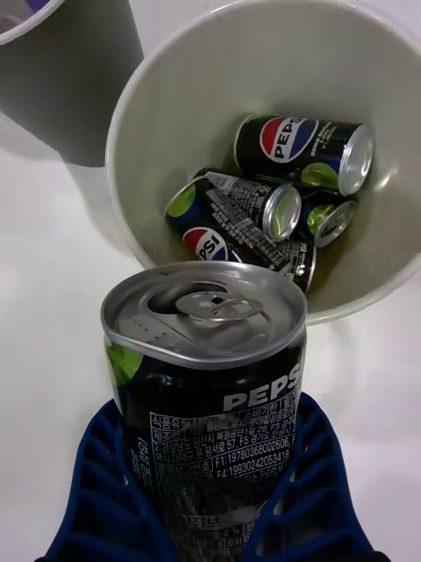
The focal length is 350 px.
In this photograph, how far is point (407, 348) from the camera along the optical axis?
0.393 metres

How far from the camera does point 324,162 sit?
0.251m

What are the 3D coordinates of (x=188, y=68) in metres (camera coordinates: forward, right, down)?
(0.243, -0.013, -0.153)

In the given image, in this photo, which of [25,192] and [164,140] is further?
[25,192]

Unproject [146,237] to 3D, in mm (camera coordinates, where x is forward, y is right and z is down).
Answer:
(236, -41, -31)

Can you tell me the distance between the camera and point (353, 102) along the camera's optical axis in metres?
0.259

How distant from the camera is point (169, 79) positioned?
0.239m

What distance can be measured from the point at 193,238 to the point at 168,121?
0.297 feet

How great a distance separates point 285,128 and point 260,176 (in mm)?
47

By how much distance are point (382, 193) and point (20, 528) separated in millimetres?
531

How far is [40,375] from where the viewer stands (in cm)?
42.9

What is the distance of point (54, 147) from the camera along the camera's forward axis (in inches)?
16.61

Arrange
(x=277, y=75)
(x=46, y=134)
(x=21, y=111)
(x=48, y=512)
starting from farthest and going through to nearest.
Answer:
(x=48, y=512) > (x=46, y=134) > (x=21, y=111) > (x=277, y=75)

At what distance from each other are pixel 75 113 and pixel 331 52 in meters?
0.241

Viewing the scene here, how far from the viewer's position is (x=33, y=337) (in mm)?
438

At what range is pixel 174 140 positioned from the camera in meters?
0.278

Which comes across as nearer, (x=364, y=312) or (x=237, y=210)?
(x=237, y=210)

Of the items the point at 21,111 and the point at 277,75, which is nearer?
the point at 277,75

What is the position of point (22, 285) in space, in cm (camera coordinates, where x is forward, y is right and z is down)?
(45.0, -24.3, 0.3)

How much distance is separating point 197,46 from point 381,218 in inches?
7.40

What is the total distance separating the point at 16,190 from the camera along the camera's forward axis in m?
0.472

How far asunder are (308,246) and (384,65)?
0.142 meters

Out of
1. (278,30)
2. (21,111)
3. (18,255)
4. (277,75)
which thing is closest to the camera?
(278,30)
